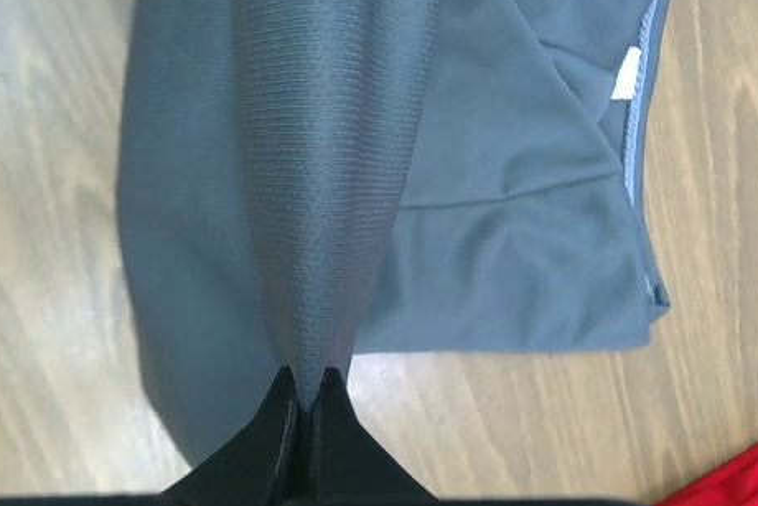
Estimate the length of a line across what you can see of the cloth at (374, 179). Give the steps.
Physical span ≈ 21.9 cm
Opposite edges: (119, 179), (641, 179)
Span in the image = 641 - 119 = 522 px
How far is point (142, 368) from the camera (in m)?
0.27
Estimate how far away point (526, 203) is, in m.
0.26
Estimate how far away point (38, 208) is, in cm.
24.8
